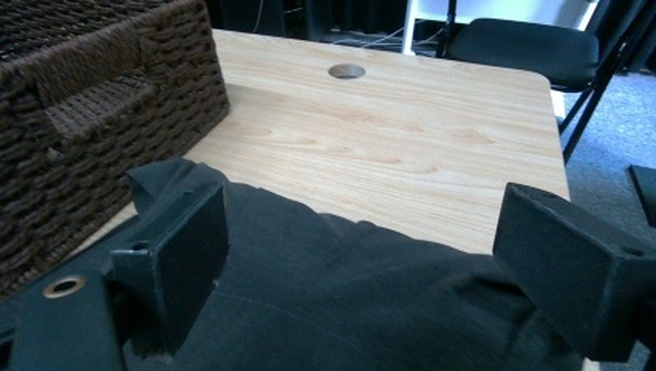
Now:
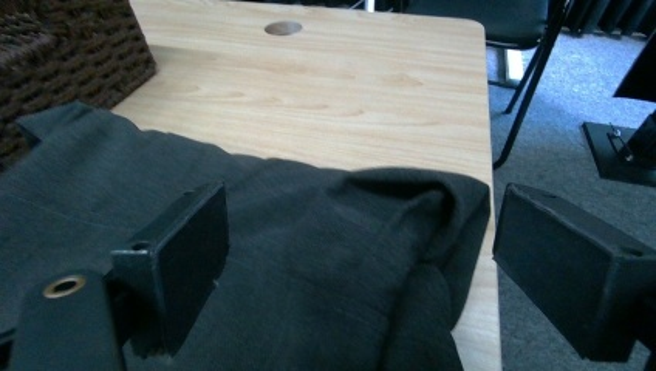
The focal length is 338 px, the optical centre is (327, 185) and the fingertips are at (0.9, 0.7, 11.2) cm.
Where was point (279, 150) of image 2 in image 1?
[357, 207]
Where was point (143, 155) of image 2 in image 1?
[244, 216]
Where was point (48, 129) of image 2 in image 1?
[159, 185]
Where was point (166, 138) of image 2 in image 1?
[259, 195]
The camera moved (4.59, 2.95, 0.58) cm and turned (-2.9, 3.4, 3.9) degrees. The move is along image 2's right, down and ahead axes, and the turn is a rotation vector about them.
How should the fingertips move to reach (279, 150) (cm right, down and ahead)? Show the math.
Match in image 1: (357, 207)
Lens distortion: small
Without the rotation = (357, 207) rotated by (2.9, -3.4, -3.9) degrees = (338, 188)
Shift in x = 338 − 279 = 59 px
Pixels from centre = 338 − 327 = 11 px
Depth = (focal length × move right − pixels from centre × move ahead) / shift = (338 × 4.59 − 11 × 0.58) / 59 = (1551.42 − 6.38) / 59 = 1545.04 / 59 = 26.2 cm
Right of the camera = (x − centre x) × depth / focal length = (279 − 327) × 26.2 / 338 = -3.7 cm
Down from the camera = (y − centre y) × depth / focal length = (150 − 185) × 26.2 / 338 = -2.7 cm
Offset = (right, down, depth) − fingertips = (-3.7, -2.7, 26.2) − (0.9, 0.7, 11.2) = (-4.6, -3.4, 15.0) cm
Between the fingers? no
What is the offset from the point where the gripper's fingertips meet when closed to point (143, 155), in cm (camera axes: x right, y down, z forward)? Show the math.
Match in image 1: (244, 216)
Lens distortion: small
Without the rotation = (244, 216) rotated by (2.9, -3.4, -3.9) degrees = (225, 206)
Shift in x = 225 − 143 = 82 px
Pixels from centre = 225 − 327 = -102 px
Depth = (focal length × move right − pixels from centre × move ahead) / shift = (338 × 4.59 − (-102) × 0.58) / 82 = (1551.42 − (-59.16)) / 82 = 1610.58 / 82 = 19.6 cm
Right of the camera = (x − centre x) × depth / focal length = (143 − 327) × 19.6 / 338 = -10.7 cm
Down from the camera = (y − centre y) × depth / focal length = (155 − 185) × 19.6 / 338 = -1.7 cm
Offset = (right, down, depth) − fingertips = (-10.7, -1.7, 19.6) − (0.9, 0.7, 11.2) = (-11.6, -2.4, 8.4) cm
Between the fingers? no
